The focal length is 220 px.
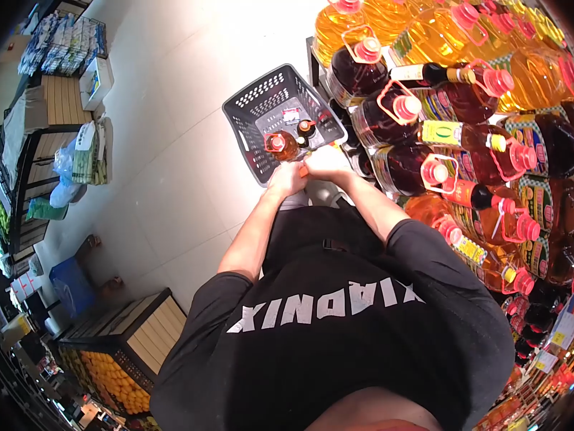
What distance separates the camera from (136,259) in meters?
1.730

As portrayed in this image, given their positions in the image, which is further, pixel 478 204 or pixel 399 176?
pixel 399 176

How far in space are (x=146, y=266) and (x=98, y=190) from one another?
96.4 centimetres

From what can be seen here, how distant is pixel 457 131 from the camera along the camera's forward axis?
0.344 meters

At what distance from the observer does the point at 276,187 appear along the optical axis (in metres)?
0.552

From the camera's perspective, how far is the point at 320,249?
430mm

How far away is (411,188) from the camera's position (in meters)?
0.537

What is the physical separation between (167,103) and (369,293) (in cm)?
174.8

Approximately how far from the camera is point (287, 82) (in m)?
0.978

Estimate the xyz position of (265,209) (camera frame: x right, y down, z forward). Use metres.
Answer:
(-0.048, -0.013, 0.495)

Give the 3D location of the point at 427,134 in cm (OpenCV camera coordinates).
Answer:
(34.0, -19.9, 42.8)

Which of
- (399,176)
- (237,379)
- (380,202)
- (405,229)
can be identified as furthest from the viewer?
(399,176)

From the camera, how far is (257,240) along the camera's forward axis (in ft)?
1.434

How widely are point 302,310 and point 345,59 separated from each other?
580 millimetres

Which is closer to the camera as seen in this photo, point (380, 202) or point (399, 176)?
point (380, 202)

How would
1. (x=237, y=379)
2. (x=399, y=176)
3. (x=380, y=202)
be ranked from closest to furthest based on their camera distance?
(x=237, y=379) → (x=380, y=202) → (x=399, y=176)

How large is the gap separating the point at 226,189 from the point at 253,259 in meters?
1.112

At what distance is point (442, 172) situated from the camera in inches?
14.96

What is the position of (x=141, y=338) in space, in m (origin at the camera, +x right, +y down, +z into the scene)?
(-0.989, 0.820, 1.065)

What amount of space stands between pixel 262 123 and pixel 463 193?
1.167 meters

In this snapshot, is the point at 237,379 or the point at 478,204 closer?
the point at 237,379

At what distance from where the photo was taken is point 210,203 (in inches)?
58.98

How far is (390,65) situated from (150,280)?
7.518 ft
